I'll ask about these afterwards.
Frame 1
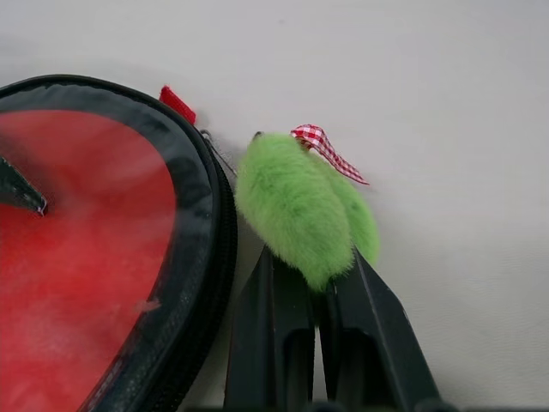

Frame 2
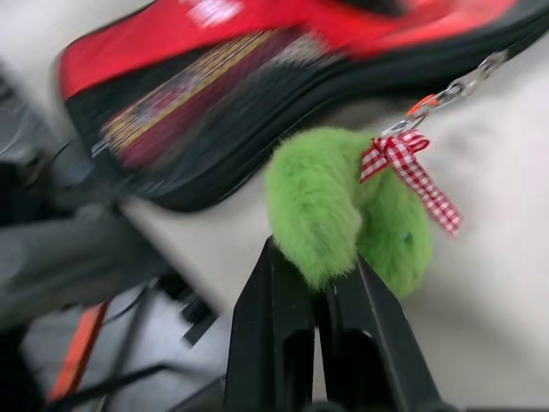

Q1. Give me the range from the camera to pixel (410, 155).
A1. The depth is 0.096 m.

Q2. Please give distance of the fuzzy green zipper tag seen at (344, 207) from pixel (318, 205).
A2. The distance is about 0.006 m.

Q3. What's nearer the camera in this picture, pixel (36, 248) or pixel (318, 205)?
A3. I'd say pixel (318, 205).

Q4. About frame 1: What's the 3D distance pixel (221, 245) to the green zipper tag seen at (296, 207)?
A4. Roughly 0.050 m.

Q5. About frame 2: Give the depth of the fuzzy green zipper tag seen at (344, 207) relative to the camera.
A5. About 0.070 m.

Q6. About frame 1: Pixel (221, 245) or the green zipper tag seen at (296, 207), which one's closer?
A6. The green zipper tag seen at (296, 207) is closer to the camera.

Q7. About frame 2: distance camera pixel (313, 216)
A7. It's about 0.068 m away.

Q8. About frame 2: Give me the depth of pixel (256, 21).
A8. It's 0.150 m away.

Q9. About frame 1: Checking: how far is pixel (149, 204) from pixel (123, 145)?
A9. ~0.033 m

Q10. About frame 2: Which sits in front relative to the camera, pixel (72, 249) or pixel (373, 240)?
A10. That would be pixel (373, 240).

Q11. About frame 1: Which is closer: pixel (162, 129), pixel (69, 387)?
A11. The nearer one is pixel (69, 387).

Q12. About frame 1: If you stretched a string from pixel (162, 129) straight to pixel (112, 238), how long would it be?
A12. The distance is about 0.045 m.

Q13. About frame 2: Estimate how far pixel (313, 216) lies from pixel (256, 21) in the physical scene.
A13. About 0.119 m.

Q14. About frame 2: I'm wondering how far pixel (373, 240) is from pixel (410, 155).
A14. roughly 0.027 m

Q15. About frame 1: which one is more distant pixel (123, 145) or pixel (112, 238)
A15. I think pixel (123, 145).

